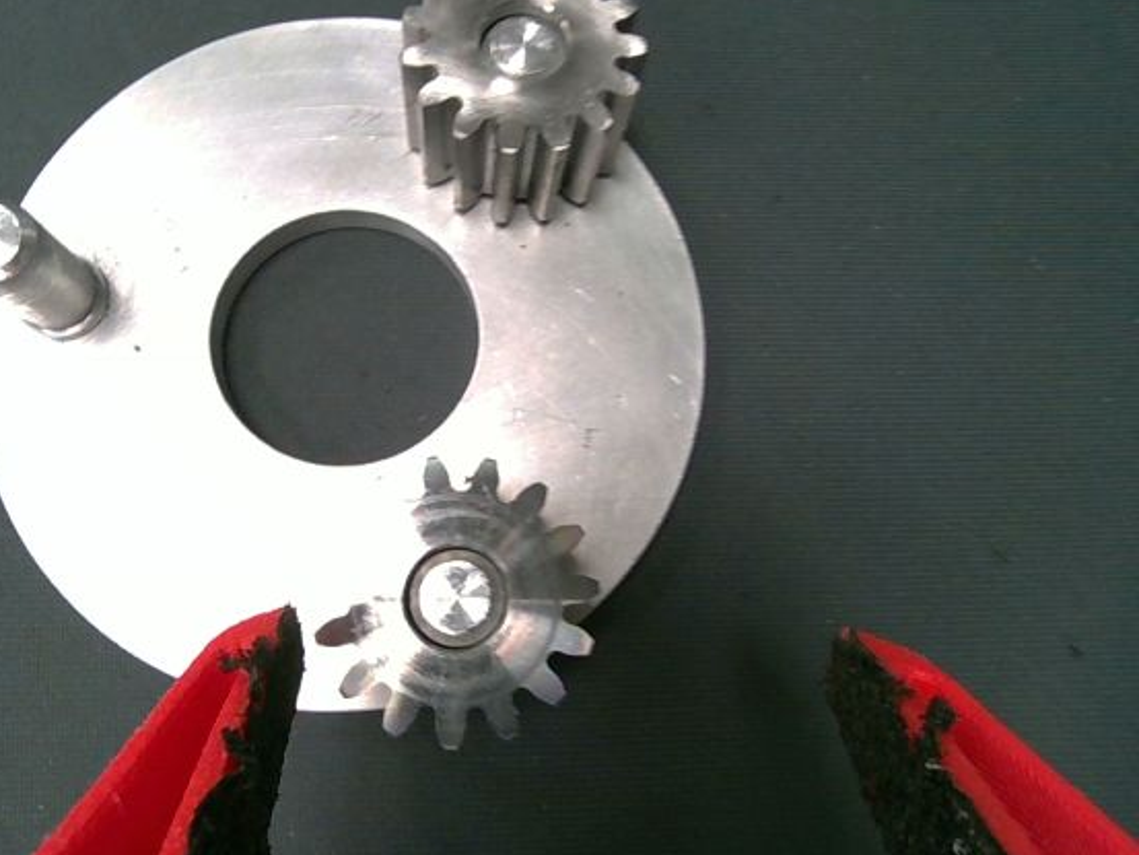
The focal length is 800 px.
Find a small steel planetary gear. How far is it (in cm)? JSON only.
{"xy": [518, 60], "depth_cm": 12.7}
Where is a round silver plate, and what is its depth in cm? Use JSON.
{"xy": [176, 526], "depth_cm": 13.7}
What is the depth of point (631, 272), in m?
0.148
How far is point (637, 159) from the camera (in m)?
0.151
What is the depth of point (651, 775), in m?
0.140
